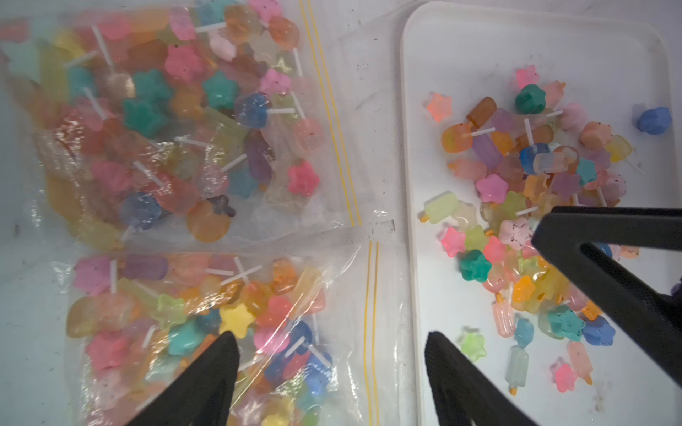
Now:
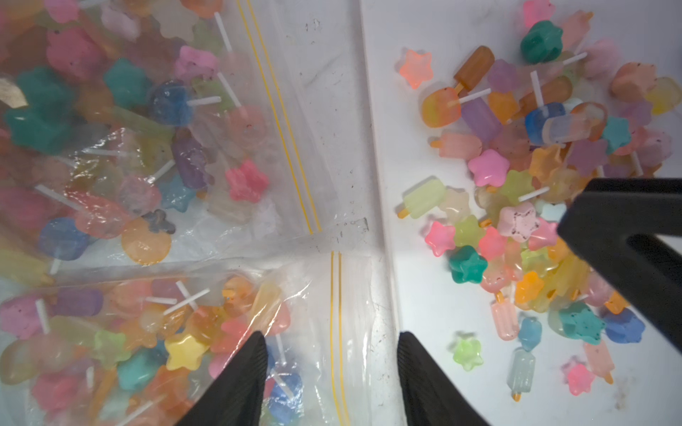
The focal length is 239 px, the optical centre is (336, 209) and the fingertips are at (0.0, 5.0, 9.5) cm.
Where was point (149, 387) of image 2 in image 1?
[197, 352]
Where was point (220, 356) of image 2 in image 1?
[264, 329]
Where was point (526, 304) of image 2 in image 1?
[521, 305]
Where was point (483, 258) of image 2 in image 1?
[488, 260]
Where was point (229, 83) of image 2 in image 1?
[298, 100]
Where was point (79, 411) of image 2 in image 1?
[131, 369]
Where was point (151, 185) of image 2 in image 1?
[224, 173]
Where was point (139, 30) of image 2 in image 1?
[235, 53]
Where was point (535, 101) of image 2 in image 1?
[527, 141]
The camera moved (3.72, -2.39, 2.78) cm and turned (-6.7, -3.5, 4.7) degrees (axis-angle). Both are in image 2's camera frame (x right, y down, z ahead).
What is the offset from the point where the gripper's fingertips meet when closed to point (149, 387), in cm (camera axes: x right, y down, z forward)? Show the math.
In image 1: (197, 352)
Lens distortion: small
With the camera's turn undone = (197, 352) rotated by (6.7, 3.5, -4.7) degrees = (233, 322)
Disparity in x = 233 − 149 = 84 px
Pixels from centre = 233 − 336 = -103 px
Depth = (focal length × move right − pixels from centre × move ahead) / disparity = (239 × 3.72 − (-103) × 2.78) / 84 = (889.08 − (-286.34)) / 84 = 1175.42 / 84 = 14.0 cm
Right of the camera ≈ -11.0 cm
Down from the camera ≈ 9.8 cm
From the fingertips = (right, down, depth) − fingertips = (-11.0, 9.8, 14.0) − (0.0, 5.0, 9.5) = (-11.0, 4.8, 4.5) cm
Between the fingers? no
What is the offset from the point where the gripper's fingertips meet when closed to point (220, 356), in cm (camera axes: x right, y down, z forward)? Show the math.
In image 1: (264, 329)
Lens distortion: small
With the camera's turn undone = (264, 329) rotated by (6.7, 3.5, -4.7) degrees = (291, 299)
Disparity in x = 291 − 220 = 71 px
Pixels from centre = 291 − 336 = -45 px
Depth = (focal length × move right − pixels from centre × move ahead) / disparity = (239 × 3.72 − (-45) × 2.78) / 71 = (889.08 − (-125.1)) / 71 = 1014.18 / 71 = 14.3 cm
Right of the camera ≈ -6.9 cm
Down from the camera ≈ 8.3 cm
From the fingertips = (right, down, depth) − fingertips = (-6.9, 8.3, 14.3) − (0.0, 5.0, 9.5) = (-6.9, 3.3, 4.8) cm
Between the fingers? no
